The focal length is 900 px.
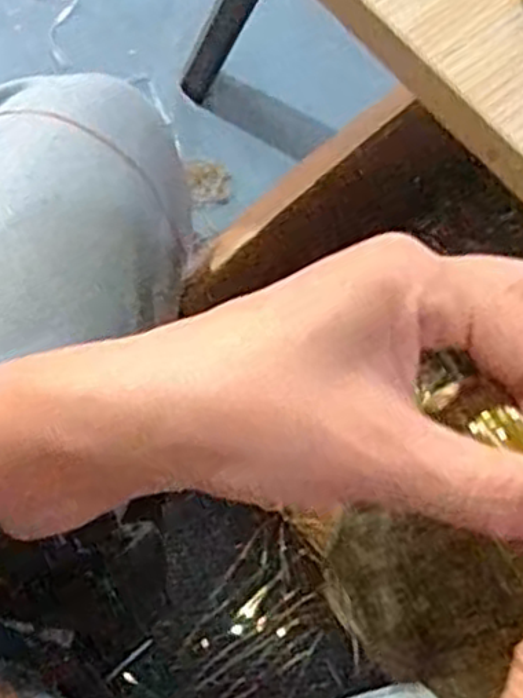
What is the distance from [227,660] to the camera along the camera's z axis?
550mm

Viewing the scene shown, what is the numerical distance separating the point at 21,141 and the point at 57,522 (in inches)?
13.76

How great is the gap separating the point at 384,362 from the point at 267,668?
14.34 inches

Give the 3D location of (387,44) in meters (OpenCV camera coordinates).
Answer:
(0.053, -0.127, 0.368)

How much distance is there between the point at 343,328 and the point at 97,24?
110.8 cm

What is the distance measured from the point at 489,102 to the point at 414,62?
0.035 m

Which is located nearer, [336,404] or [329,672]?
[336,404]

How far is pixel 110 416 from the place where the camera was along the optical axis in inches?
9.37

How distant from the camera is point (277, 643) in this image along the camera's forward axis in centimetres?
55.6

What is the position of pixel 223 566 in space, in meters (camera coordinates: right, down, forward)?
(-0.024, 0.131, 0.564)

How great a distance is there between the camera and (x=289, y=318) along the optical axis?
0.238m

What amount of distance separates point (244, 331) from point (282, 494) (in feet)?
0.142

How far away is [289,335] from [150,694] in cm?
37.1

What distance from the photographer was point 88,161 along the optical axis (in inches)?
21.78

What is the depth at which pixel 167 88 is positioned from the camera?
4.005ft

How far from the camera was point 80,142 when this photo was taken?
0.560 meters

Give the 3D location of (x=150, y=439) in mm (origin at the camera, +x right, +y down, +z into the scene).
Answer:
(-29, 23, 235)

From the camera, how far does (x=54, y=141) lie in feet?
1.831

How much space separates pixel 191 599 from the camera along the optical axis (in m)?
0.556
